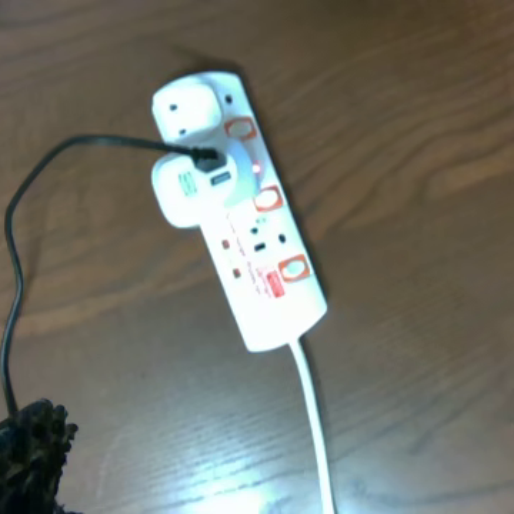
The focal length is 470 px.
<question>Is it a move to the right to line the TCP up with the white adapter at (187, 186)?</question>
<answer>No</answer>
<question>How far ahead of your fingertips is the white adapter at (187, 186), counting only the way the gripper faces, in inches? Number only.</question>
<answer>8.7</answer>
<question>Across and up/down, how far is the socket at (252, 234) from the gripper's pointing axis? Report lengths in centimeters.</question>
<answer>left 1.9, then down 5.4</answer>
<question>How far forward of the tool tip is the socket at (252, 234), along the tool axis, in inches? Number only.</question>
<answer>9.3</answer>
